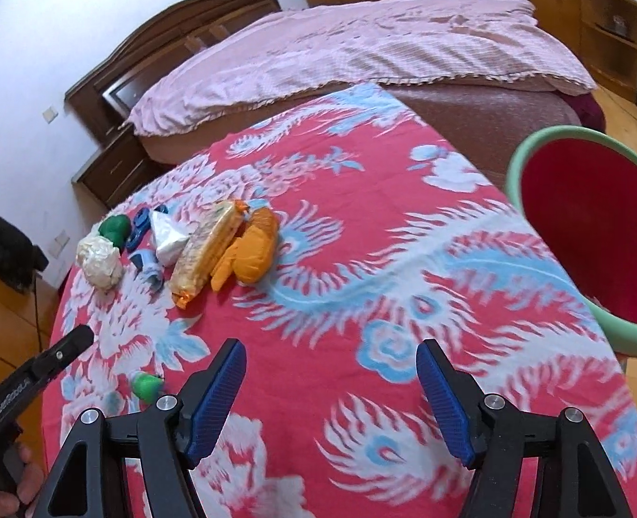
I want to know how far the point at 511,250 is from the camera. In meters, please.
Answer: 0.149 m
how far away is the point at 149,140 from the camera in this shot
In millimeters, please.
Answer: 1266 mm
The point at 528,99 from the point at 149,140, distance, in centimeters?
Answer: 159.2 cm
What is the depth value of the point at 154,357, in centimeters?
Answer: 19.8 cm
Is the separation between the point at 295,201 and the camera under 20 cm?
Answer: no
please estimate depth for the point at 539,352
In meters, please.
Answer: 0.112 m
